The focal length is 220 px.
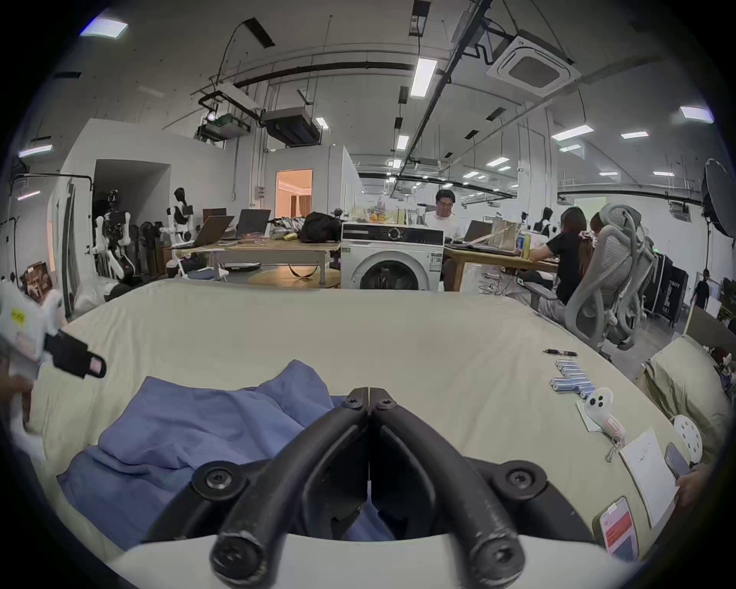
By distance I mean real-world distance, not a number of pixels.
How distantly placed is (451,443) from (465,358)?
23.8cm

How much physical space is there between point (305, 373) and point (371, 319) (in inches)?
13.00

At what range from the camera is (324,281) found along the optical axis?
129.9cm

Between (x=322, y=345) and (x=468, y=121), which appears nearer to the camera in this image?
(x=322, y=345)

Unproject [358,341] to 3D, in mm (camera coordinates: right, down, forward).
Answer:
(-21, 113, 515)

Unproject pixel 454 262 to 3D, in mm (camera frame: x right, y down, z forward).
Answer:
(528, -200, 1252)

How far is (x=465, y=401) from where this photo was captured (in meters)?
0.33

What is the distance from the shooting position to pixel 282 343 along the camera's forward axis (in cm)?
48.0

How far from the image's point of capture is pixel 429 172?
7.56 m

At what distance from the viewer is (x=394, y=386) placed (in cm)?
36.9

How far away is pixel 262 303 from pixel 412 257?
0.81m

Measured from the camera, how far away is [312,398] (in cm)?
29.1

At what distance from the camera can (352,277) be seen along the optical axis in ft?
4.07

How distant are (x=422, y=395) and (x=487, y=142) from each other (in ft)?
29.28

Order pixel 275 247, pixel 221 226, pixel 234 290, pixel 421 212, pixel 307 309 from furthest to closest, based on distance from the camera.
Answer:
pixel 421 212, pixel 221 226, pixel 275 247, pixel 234 290, pixel 307 309

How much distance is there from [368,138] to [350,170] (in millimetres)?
2126

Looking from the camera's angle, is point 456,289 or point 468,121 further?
point 468,121

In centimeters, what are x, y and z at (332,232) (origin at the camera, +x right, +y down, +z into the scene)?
(-19.0, -34.0, 114.8)

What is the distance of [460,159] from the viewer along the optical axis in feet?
23.40

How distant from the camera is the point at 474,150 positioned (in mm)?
6556

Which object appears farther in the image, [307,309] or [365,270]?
[365,270]

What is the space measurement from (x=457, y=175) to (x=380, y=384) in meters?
9.35

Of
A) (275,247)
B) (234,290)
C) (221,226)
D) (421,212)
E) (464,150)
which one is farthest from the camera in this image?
(464,150)
